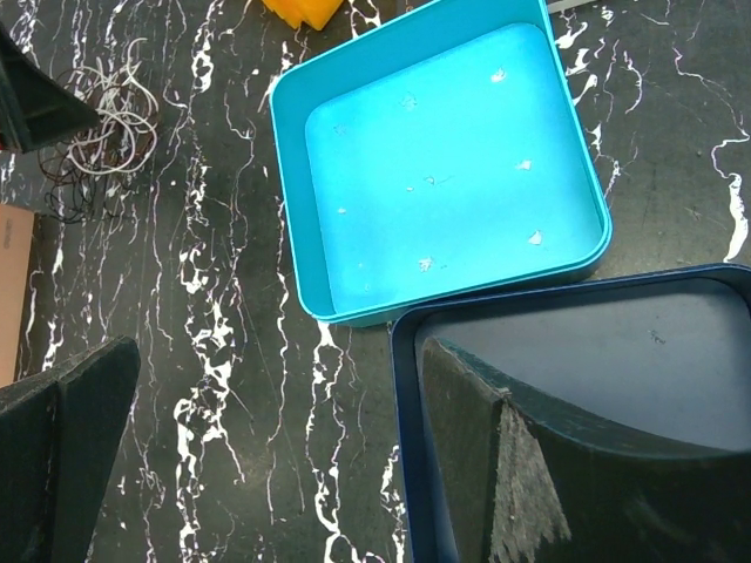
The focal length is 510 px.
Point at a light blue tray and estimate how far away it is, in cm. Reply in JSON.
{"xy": [445, 202], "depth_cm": 35.3}
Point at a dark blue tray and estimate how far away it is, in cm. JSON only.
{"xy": [662, 348], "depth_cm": 28.2}
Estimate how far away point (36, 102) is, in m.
0.381
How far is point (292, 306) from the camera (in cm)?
40.2
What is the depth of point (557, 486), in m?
0.071
